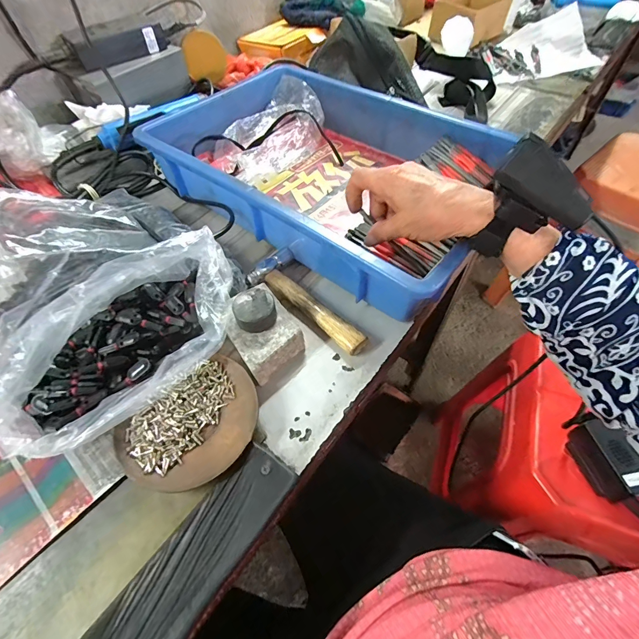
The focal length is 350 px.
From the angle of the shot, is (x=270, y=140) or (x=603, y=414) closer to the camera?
(x=603, y=414)

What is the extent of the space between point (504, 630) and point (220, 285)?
32.1 cm

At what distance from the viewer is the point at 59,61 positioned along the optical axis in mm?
494

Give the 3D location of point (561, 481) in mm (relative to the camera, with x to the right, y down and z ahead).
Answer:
(271, 181, 391)

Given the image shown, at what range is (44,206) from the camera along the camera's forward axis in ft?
1.122

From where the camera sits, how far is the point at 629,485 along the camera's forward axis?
34.4 centimetres

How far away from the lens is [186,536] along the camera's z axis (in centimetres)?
24.6

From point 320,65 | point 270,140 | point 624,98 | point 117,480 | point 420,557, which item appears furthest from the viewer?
point 624,98

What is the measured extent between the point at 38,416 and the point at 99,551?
0.123 metres

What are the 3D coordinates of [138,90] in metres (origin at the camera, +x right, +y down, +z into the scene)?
(-0.279, -0.354, 0.539)

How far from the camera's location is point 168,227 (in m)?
0.404

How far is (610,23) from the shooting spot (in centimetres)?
87.4

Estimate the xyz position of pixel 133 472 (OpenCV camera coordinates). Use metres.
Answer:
(-0.142, 0.117, 0.267)

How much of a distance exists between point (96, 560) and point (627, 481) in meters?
0.473

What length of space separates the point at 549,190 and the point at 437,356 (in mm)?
890

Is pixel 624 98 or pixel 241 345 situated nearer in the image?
pixel 241 345

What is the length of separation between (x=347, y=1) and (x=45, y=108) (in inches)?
24.55

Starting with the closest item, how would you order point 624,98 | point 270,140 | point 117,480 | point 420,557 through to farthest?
point 117,480 → point 420,557 → point 270,140 → point 624,98

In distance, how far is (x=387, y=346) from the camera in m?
0.347

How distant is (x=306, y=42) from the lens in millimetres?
702

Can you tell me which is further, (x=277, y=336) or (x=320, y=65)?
(x=320, y=65)

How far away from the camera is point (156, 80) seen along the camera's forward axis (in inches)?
21.92

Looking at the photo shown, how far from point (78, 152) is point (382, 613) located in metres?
0.640
